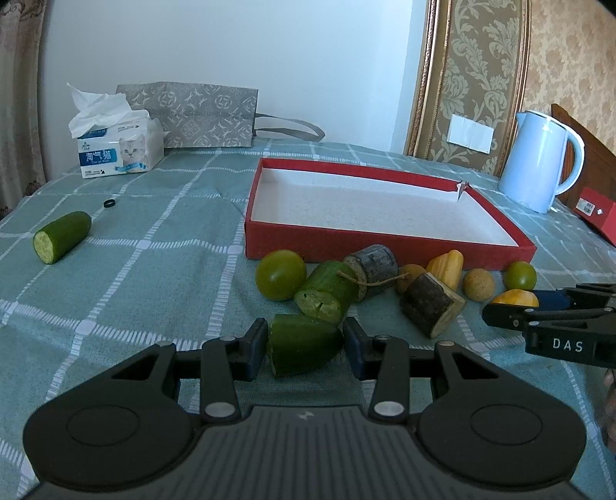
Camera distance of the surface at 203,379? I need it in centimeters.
7.2 centimeters.
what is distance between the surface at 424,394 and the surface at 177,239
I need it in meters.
0.234 meters.
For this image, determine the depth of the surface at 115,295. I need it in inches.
7.0 inches.
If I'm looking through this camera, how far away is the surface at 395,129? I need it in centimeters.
80.0 centimeters.
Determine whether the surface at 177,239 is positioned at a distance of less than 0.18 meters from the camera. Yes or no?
No.
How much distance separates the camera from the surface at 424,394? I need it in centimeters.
14.3 centimeters.
